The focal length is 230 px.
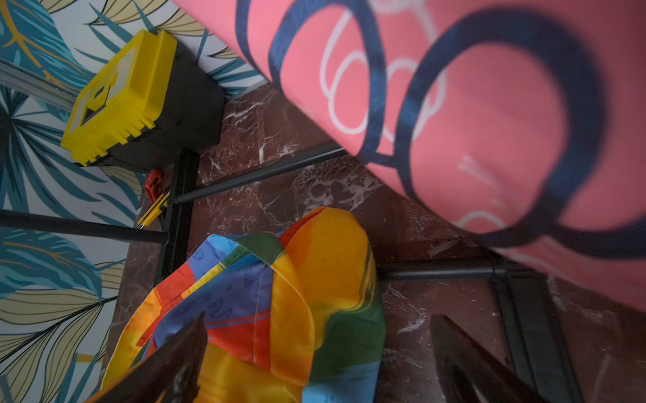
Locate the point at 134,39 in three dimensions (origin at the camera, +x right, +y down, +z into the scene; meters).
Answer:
(-0.344, -0.278, 0.426)

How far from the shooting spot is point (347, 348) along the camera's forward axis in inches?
6.57

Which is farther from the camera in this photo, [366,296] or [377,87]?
[366,296]

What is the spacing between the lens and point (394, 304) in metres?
0.26

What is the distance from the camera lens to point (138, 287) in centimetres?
54.4

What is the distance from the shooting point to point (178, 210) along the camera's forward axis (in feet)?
1.61

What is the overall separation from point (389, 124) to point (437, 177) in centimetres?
2.4

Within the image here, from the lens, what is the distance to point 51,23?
1.407 feet

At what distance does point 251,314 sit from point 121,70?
1.744ft

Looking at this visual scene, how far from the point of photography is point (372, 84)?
0.07m

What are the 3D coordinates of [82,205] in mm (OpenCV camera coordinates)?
(-620, 17, 597)

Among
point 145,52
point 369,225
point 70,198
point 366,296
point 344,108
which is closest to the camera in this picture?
point 344,108

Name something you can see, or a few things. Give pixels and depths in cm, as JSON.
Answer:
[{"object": "rainbow jacket", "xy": [265, 300], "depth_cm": 13.1}]

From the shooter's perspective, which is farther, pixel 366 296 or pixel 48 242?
pixel 48 242

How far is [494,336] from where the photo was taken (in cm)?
21.4

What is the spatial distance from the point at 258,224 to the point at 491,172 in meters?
0.38

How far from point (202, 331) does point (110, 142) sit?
1.859 feet

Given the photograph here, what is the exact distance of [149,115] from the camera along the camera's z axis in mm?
395
